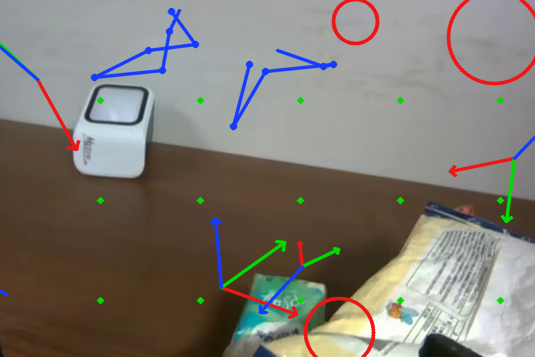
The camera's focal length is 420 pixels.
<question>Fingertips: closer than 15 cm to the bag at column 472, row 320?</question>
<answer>no</answer>
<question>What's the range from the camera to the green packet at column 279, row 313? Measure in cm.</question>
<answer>roughly 26.9 cm</answer>
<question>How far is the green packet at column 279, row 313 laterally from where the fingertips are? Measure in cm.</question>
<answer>right by 4.5 cm</answer>
